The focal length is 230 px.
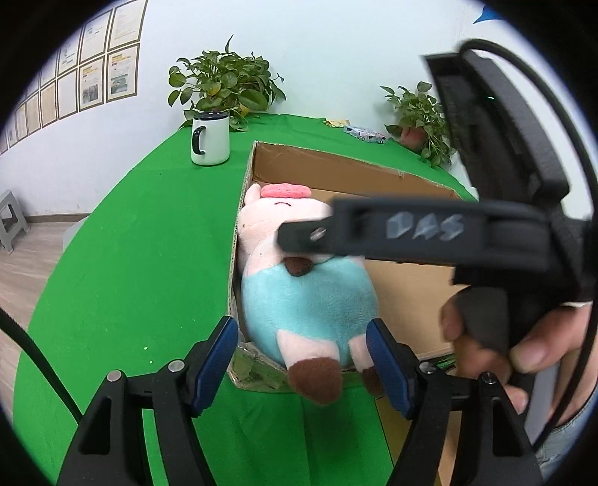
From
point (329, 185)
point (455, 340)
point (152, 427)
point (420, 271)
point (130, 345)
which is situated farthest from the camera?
point (329, 185)

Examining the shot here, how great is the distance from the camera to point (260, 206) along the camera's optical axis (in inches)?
8.00

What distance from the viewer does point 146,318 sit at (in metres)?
0.206

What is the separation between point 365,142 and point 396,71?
567 mm

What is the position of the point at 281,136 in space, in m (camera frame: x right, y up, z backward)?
(-0.070, 0.430, -0.727)

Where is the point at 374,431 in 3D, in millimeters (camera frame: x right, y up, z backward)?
(70, -166, -168)

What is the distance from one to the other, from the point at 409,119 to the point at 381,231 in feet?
3.946

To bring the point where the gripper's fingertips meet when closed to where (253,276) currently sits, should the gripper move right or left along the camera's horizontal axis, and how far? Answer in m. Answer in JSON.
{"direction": "left", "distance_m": 0.032}

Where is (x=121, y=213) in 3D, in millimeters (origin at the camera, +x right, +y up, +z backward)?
(-322, 82, -314)

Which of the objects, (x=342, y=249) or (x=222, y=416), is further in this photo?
(x=222, y=416)

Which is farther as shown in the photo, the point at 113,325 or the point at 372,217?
the point at 113,325

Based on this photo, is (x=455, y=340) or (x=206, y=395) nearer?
(x=206, y=395)

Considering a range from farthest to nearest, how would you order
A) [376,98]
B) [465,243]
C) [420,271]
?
[376,98], [420,271], [465,243]

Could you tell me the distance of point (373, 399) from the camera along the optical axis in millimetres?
193

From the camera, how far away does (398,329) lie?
0.249 metres

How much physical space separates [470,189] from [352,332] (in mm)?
1098

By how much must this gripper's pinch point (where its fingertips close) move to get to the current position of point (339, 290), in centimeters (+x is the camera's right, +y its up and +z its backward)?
(2.4, 1.5, -1.5)

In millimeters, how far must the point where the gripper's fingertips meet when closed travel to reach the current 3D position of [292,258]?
41

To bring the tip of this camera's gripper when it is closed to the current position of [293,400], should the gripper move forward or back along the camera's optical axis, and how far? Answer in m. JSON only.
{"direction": "forward", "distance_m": 0.052}

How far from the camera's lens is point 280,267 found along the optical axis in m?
0.149

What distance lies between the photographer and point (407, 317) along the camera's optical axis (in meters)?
0.265

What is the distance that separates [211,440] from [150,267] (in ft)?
0.717

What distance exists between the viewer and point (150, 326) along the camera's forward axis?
0.201 metres

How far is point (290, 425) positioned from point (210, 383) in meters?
0.138

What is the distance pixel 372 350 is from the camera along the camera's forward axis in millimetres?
102

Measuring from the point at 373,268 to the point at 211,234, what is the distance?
0.779 feet

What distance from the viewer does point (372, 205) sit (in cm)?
7.2
